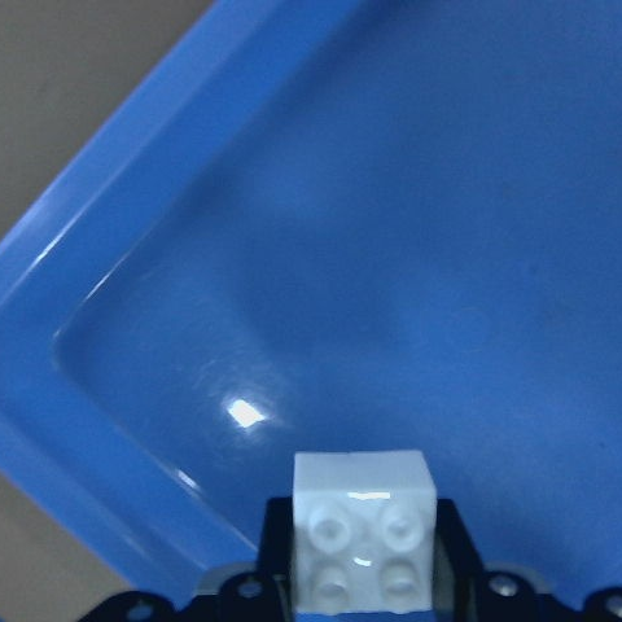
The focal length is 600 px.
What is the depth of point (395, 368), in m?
0.22
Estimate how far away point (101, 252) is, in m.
0.20
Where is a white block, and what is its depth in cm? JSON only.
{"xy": [366, 504], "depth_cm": 13.6}
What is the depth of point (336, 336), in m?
0.22
